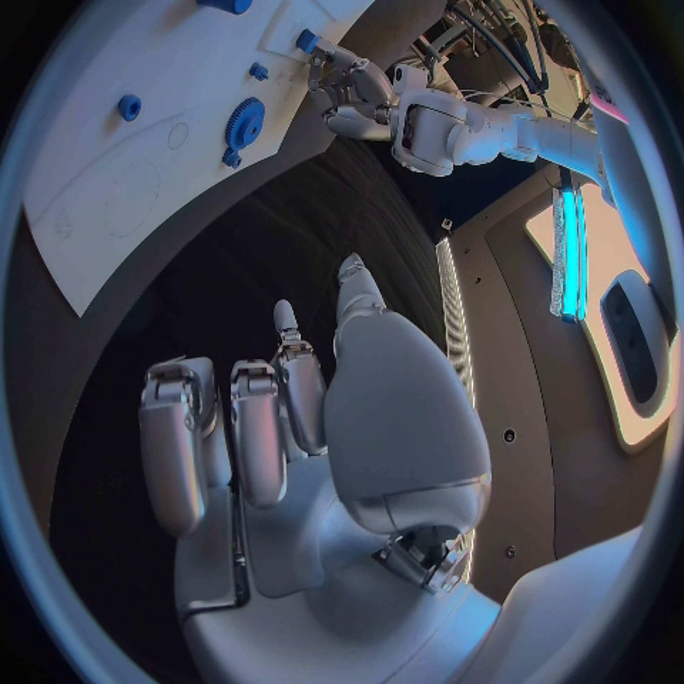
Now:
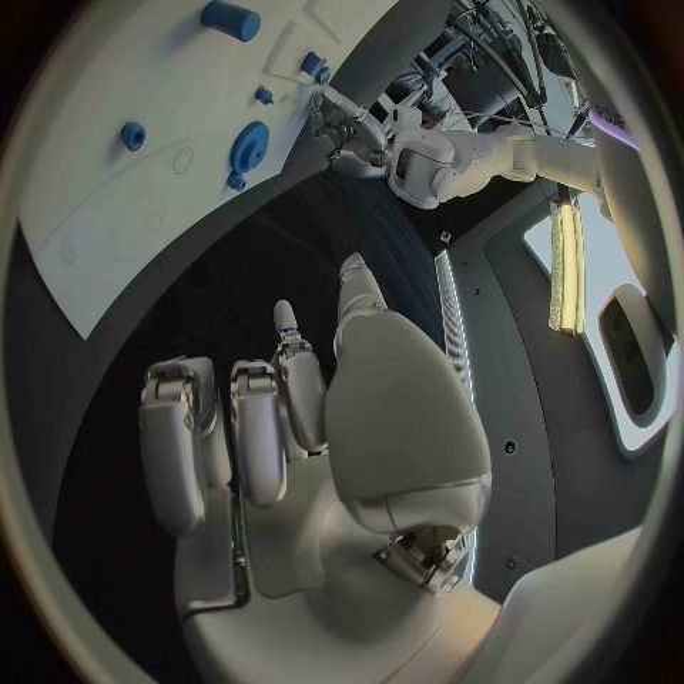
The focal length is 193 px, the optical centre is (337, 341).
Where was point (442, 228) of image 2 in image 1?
[443, 215]
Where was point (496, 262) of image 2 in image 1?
[498, 251]
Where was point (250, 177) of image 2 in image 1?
[245, 154]
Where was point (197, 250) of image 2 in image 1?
[193, 230]
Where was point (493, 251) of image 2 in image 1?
[495, 240]
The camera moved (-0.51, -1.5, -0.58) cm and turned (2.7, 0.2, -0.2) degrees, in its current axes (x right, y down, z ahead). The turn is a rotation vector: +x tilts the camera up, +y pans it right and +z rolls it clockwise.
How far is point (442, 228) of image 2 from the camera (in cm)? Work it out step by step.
Match in image 1: (443, 215)
Lens distortion: too large to triangulate
Depth ≈ 296.7 cm
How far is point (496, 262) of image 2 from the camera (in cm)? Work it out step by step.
Match in image 1: (498, 251)
Lens distortion: too large to triangulate
Depth ≈ 197.4 cm
